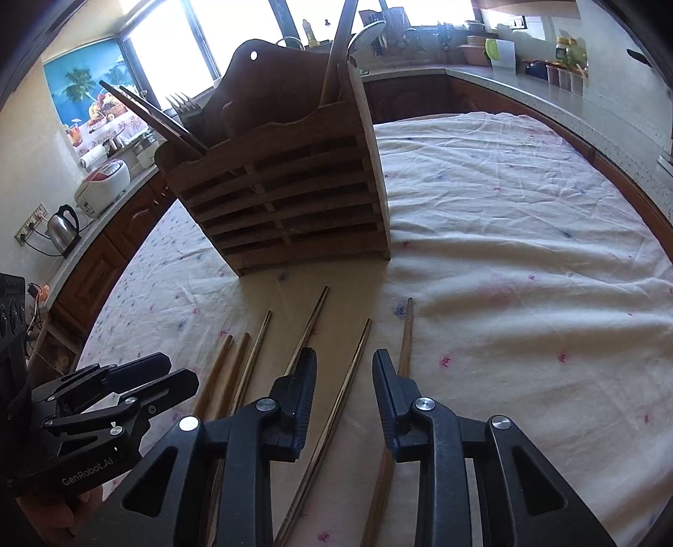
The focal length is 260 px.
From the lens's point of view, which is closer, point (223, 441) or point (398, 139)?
point (223, 441)

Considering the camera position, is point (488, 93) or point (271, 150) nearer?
point (271, 150)

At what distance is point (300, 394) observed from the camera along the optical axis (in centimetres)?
8.8

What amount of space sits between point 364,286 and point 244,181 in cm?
10.8

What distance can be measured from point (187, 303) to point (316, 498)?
0.208 metres

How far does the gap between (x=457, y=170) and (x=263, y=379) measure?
27.3 cm

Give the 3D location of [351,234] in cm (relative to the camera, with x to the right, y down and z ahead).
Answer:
(0.7, -3.8, 17.6)

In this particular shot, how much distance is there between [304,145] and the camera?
127 millimetres

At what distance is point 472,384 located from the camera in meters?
0.117

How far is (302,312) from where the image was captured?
0.585 feet

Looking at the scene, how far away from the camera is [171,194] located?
42.29 inches

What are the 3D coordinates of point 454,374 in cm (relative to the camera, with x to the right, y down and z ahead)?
(6.0, 4.6, 12.4)

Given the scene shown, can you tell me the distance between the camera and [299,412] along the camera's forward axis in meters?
0.079

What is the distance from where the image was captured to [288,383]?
9.4 cm

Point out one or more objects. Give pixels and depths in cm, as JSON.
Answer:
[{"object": "dark metal chopstick", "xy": [343, 400], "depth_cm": 13.2}]

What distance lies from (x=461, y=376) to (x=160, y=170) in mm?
234

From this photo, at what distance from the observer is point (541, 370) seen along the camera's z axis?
0.106 metres
